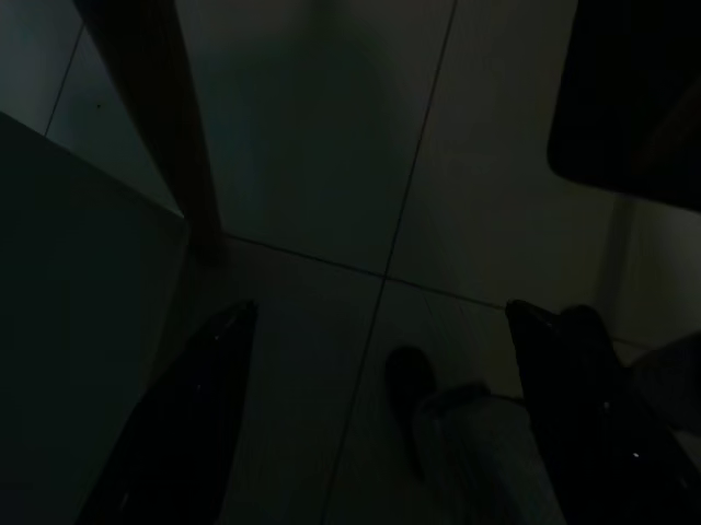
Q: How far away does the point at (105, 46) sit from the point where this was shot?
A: 230 mm.
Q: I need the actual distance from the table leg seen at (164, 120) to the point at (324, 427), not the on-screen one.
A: 463 mm.
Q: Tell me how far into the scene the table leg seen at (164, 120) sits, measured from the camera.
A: 293 mm.
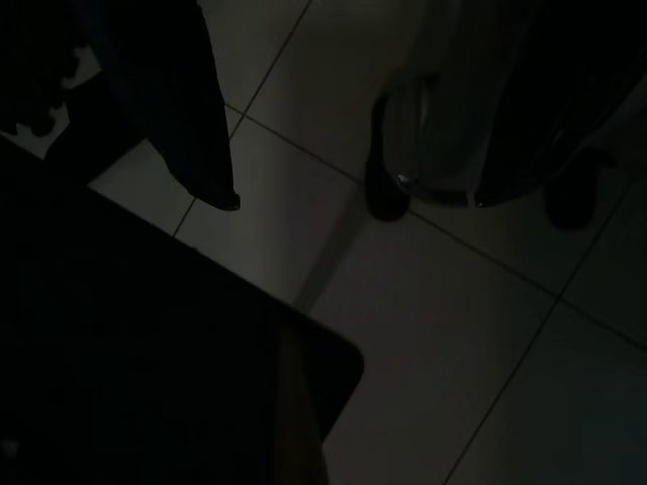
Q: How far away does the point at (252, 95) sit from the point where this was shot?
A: 633 mm.
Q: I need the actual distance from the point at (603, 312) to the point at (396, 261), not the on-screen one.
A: 326 mm.
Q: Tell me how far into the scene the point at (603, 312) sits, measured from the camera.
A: 609 mm.
